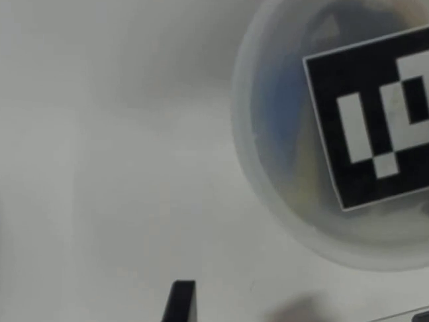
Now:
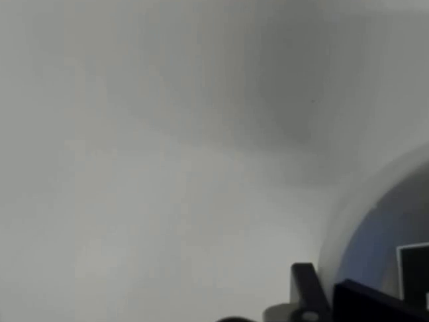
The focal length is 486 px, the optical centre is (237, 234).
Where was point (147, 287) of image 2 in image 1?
[141, 169]
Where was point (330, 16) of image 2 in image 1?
out of view
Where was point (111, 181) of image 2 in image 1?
[104, 66]
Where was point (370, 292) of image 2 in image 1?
on the gripper
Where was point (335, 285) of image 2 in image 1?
on the gripper
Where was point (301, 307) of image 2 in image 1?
on the gripper
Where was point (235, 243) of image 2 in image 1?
[223, 123]
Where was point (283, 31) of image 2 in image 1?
out of view
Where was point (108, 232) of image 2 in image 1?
[103, 116]
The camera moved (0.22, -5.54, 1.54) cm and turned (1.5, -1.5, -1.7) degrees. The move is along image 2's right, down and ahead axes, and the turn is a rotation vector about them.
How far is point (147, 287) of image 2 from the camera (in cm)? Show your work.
Match in image 1: (141, 169)
Lens distortion: small
Without the rotation = (141, 169) rotated by (-1.5, 1.5, 1.7) degrees = (156, 180)
Shift in y = 180 - 287 = -107 px
Pixels from centre = 180 - 234 = -54 px
Depth = (focal length · move down - pixels from centre · move ahead) / shift = (486 · (-5.54) - (-54) · 1.54) / (-107) = (-2692.44 - (-83.16)) / (-107) = -2609.28 / (-107) = 24.4 cm
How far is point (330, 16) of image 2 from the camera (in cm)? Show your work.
Match in image 1: out of view, so can't triangulate
Depth ≈ 22.7 cm
